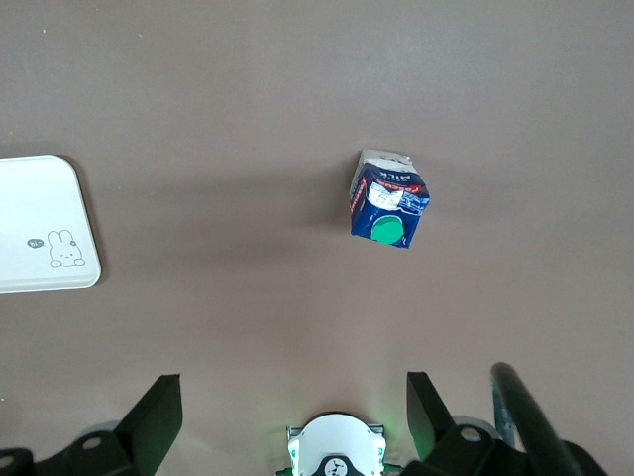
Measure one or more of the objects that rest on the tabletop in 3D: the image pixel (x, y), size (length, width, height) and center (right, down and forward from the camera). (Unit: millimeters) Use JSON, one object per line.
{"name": "blue milk carton", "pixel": [388, 198], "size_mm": [86, 71, 201], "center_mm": [79, -64, 488]}

